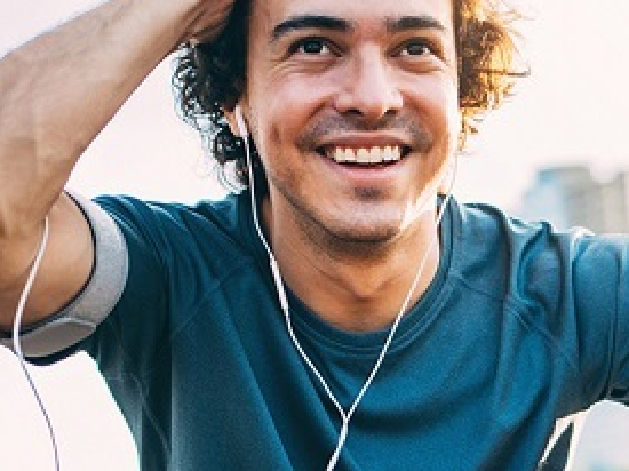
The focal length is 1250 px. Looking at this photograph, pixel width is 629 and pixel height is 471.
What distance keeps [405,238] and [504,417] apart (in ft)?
1.01

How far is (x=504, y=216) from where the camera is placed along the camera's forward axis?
2023 millimetres

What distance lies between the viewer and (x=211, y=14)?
191 cm

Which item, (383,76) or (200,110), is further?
(200,110)

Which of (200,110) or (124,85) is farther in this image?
(200,110)

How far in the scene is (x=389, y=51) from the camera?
1.93 meters

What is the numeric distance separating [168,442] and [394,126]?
568mm

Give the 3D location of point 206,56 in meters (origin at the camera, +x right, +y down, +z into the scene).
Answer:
(-0.19, -0.32, 2.28)

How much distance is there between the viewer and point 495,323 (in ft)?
6.07

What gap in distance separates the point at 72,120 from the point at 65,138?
30mm

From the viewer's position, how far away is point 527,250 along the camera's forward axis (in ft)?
6.39

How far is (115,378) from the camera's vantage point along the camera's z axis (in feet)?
6.07

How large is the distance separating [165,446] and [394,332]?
371 mm

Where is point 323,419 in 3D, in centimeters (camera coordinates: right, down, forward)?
(1, 26, 175)

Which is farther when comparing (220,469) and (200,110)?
(200,110)

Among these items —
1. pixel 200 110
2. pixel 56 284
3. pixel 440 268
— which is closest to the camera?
pixel 56 284

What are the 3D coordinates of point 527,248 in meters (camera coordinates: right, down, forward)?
(0.33, 0.02, 1.95)

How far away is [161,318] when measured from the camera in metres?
1.78

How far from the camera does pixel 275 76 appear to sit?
194 cm

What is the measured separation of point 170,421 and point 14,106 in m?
0.49

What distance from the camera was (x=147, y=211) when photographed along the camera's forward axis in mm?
1848

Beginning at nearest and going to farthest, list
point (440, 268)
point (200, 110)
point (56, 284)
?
point (56, 284) < point (440, 268) < point (200, 110)

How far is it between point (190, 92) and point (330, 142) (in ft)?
2.85
